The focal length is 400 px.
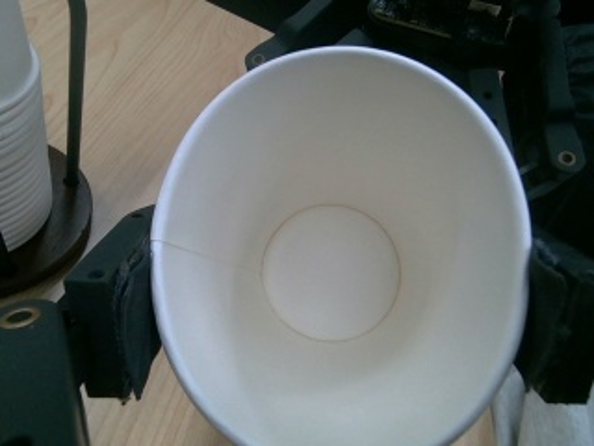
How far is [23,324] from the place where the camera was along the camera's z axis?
0.206 feet

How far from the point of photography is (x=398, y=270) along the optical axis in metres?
0.124

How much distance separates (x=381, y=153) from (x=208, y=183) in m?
0.043

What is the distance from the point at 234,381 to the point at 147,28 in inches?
15.09

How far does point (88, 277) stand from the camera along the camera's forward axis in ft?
0.220

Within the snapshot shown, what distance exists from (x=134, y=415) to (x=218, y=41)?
35.2 centimetres

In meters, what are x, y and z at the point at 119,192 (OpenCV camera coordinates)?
(-0.112, -0.019, 0.249)

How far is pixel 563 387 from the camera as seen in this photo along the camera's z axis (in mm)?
76

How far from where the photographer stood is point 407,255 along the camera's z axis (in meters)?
0.117

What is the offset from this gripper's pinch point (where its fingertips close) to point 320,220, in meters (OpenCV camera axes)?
(0.003, -0.003, 0.018)

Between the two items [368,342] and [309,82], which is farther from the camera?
[368,342]

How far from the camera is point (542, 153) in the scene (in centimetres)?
13.1

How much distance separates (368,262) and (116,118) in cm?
23.9

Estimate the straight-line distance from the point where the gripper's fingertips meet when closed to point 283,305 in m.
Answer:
0.030

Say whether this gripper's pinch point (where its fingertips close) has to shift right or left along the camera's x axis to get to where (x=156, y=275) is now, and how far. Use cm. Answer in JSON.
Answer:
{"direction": "left", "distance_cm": 3.2}

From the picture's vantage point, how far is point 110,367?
0.231 ft

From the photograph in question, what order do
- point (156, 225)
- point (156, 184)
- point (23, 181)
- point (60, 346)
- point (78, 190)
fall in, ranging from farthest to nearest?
point (156, 184)
point (78, 190)
point (23, 181)
point (156, 225)
point (60, 346)

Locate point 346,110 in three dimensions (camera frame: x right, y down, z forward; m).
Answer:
(0.011, -0.026, 0.094)

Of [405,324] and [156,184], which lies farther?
[156,184]

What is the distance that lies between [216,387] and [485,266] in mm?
61

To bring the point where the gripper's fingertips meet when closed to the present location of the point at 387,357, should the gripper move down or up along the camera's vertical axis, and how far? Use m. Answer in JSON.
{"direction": "down", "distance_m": 0.031}

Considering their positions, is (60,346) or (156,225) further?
(156,225)

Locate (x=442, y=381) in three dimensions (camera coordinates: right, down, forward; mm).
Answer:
(30, 32, 84)

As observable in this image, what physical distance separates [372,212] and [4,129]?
0.137 meters

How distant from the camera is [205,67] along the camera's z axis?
0.368 meters

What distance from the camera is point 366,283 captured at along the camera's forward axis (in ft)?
0.412

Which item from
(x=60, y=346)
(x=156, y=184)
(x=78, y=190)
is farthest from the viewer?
(x=156, y=184)
